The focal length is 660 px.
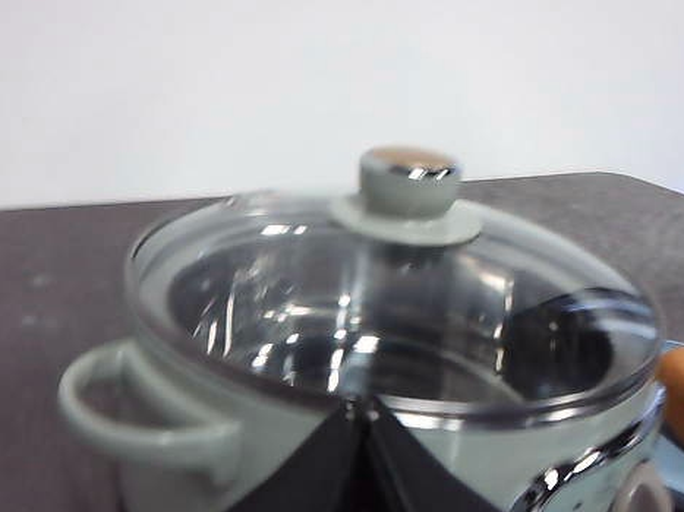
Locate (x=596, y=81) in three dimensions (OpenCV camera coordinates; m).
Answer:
(0.425, -0.292, 1.114)

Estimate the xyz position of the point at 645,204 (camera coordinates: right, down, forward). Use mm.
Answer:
(467, -80, 1019)

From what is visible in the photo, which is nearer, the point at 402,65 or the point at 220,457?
the point at 220,457

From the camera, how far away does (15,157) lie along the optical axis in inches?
28.69

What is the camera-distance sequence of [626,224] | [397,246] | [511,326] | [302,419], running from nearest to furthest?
[302,419]
[397,246]
[511,326]
[626,224]

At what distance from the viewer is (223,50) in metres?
0.791

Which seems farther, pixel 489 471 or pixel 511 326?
pixel 511 326

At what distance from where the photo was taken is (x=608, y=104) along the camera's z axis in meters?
1.152

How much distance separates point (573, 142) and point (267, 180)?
1.871ft

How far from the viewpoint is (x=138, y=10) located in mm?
731

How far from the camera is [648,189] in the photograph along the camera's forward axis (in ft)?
3.661

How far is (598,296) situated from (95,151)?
24.12 inches

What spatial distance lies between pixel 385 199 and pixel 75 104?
1.843 ft

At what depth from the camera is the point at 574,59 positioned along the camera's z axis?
3.511 ft

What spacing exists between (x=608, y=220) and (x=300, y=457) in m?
0.904

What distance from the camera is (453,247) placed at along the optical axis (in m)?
0.287

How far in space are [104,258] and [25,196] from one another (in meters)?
0.189

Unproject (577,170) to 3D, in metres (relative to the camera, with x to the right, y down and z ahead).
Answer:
(0.418, -0.152, 1.177)

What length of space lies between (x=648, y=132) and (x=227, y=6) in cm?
83.3

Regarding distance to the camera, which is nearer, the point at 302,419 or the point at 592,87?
the point at 302,419

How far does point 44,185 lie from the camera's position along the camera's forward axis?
75.5 centimetres

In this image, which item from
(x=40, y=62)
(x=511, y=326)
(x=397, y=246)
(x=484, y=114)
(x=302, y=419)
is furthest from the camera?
(x=484, y=114)

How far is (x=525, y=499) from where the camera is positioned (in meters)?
0.224
